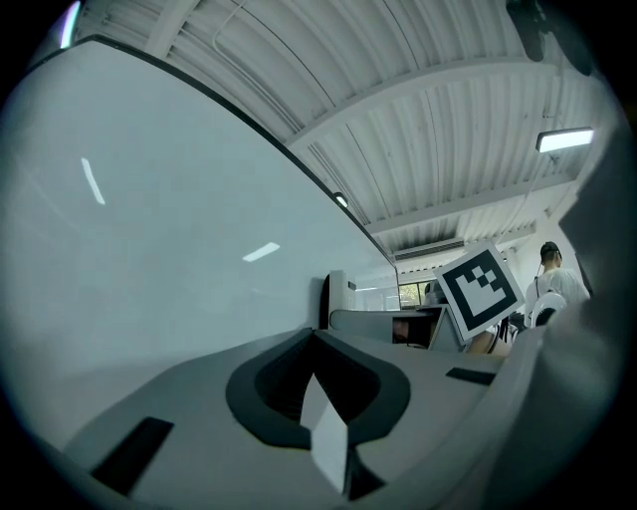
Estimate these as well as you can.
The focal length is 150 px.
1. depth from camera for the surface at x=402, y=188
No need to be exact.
Roughly 171 centimetres.
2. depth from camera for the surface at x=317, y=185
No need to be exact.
Roughly 31 centimetres.
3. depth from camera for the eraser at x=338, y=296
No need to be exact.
Roughly 20 centimetres.
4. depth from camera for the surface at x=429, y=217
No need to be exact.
Roughly 188 centimetres.
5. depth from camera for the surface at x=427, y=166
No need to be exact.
Roughly 136 centimetres.
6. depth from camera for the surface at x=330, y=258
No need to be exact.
Roughly 28 centimetres.
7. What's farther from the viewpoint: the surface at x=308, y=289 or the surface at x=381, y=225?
The surface at x=381, y=225.
